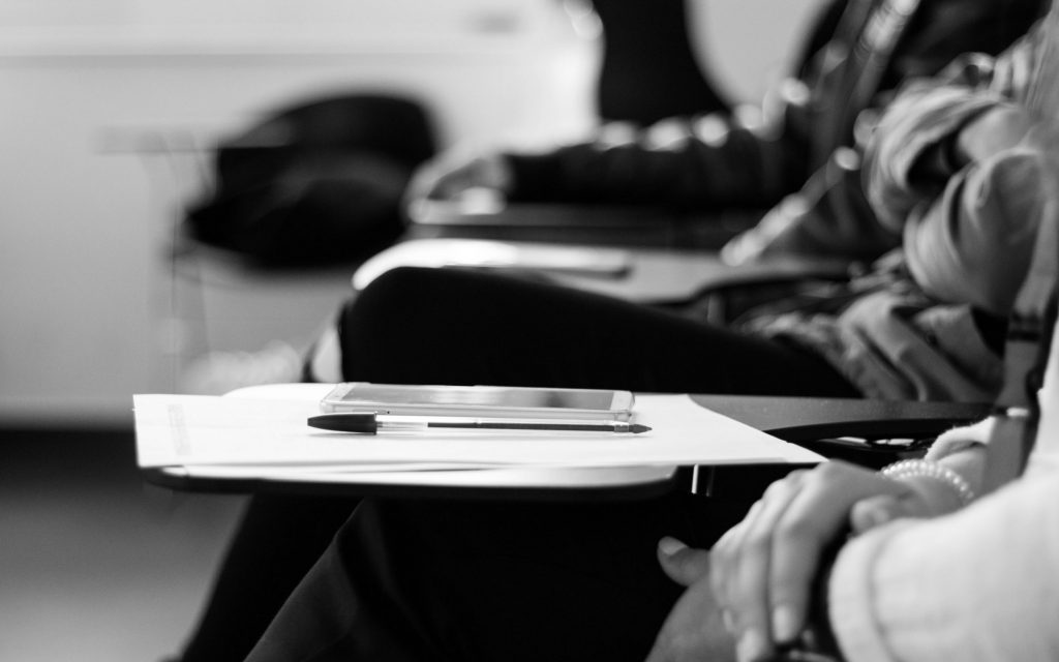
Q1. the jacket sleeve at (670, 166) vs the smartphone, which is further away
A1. The jacket sleeve.

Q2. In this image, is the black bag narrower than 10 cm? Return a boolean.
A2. False

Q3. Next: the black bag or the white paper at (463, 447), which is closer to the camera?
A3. The white paper.

